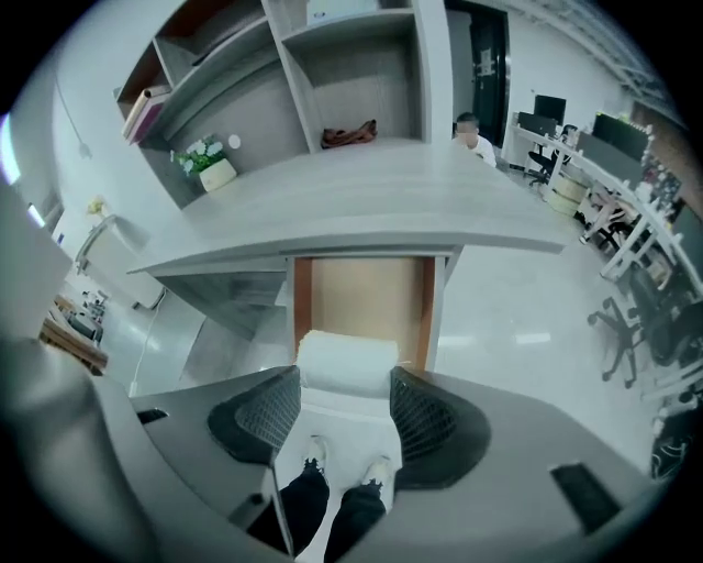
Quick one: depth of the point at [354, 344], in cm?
10.8 centimeters.

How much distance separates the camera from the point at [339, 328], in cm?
26.1 centimeters.

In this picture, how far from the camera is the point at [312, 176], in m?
0.209 meters.

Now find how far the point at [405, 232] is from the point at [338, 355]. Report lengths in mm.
90 millimeters.

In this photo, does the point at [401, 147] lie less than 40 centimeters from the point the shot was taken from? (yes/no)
Yes.

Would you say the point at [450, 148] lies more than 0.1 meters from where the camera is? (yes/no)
Yes.

